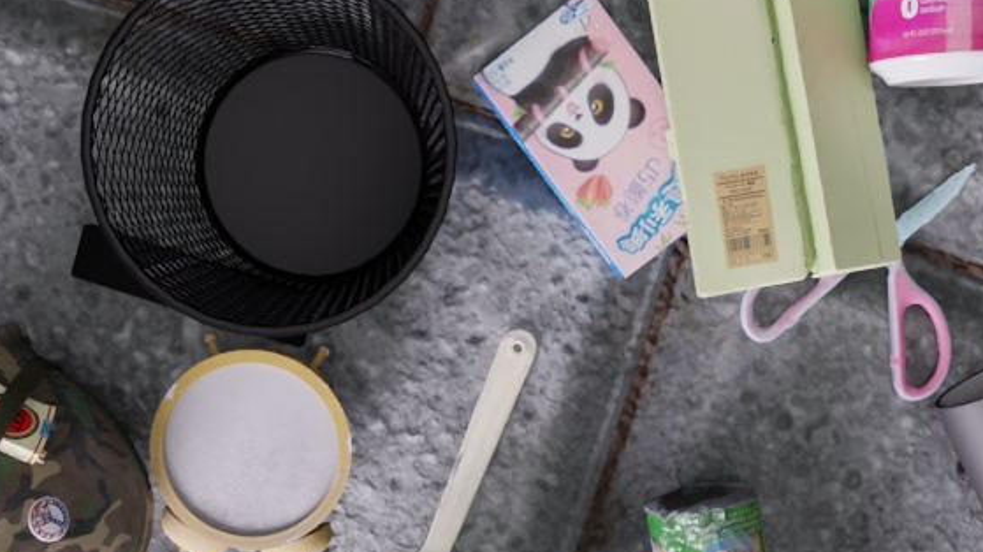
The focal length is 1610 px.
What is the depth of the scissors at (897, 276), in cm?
99.4
